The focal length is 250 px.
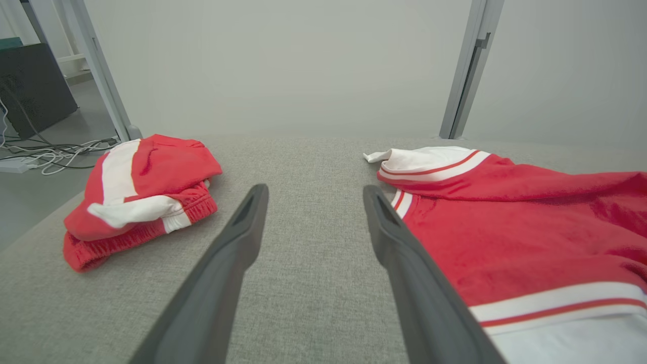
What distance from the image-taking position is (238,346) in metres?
0.15

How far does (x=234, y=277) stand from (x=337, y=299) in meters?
0.12

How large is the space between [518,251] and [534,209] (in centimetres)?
6.8

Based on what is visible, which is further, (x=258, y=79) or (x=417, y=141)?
(x=258, y=79)

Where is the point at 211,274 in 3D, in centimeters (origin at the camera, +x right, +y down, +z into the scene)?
(-3.0, 2.6, 6.7)

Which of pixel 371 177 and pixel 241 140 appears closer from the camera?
pixel 371 177

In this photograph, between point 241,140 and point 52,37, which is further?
point 52,37

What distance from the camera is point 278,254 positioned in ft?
0.68

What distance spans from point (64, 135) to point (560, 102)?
212.8 centimetres

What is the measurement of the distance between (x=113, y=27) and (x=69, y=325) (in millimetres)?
781

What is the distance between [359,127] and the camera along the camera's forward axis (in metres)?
0.70

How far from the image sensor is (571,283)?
0.476 feet

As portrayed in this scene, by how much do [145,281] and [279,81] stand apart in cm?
57.8

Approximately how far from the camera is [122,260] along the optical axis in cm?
20.9

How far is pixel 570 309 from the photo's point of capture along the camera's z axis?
142 millimetres

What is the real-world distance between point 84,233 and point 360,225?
215mm

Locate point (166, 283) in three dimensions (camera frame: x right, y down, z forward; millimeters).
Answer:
(-122, 82, 190)

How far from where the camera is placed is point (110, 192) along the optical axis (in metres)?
0.24

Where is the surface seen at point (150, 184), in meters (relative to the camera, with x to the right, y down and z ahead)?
(-0.161, 0.006, 0.228)

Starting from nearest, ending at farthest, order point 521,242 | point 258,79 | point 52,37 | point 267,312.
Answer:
point 267,312
point 521,242
point 258,79
point 52,37

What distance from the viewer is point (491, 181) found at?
0.26 metres

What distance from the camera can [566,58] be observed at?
1.765 feet

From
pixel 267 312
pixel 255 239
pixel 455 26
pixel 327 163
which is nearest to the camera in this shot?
pixel 255 239
